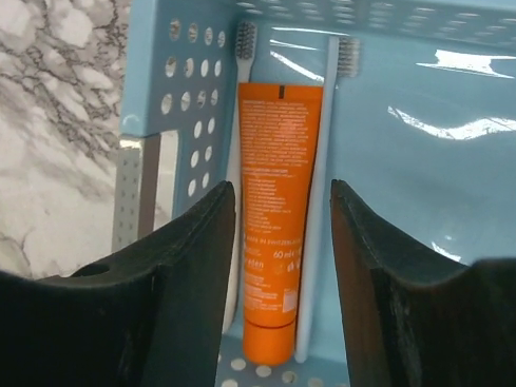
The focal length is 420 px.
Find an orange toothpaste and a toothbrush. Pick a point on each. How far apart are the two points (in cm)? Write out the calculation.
Orange toothpaste: at (278, 113), depth ≈ 21.8 cm
Toothbrush: at (343, 50), depth ≈ 21.7 cm
Gap across the image ≈ 4.8 cm
Depth gap = 21.8 - 21.7 = 0.1 cm
Total distance = √(gap across the image² + depth gap²) = √(4.8² + 0.1²) = 4.8 cm
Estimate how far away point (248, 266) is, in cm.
22.0
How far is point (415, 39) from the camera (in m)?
0.210
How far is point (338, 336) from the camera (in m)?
0.243
